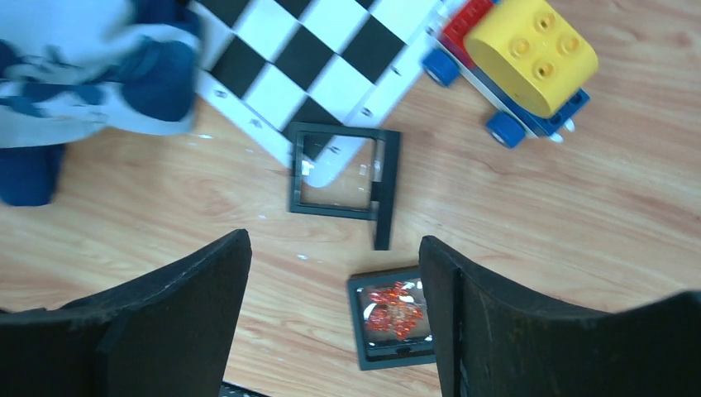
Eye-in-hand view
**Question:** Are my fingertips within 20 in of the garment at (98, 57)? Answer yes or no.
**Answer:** Yes

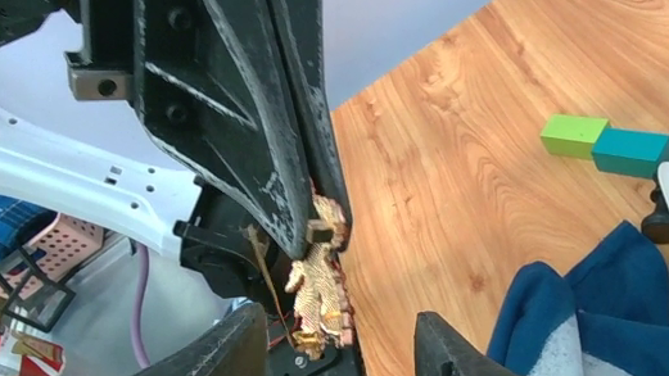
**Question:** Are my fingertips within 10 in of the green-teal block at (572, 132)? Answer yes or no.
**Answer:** No

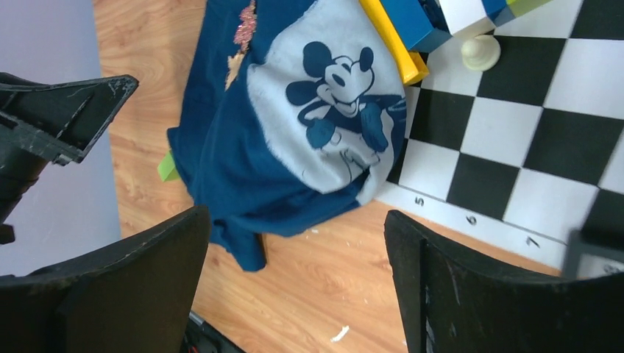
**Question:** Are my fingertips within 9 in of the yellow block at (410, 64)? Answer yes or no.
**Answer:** Yes

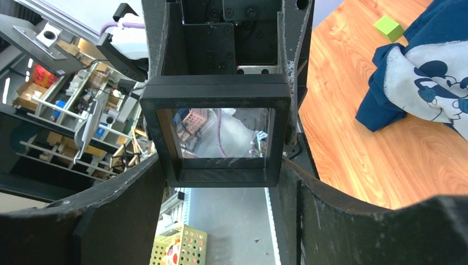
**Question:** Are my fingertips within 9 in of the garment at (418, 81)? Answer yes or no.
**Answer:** No

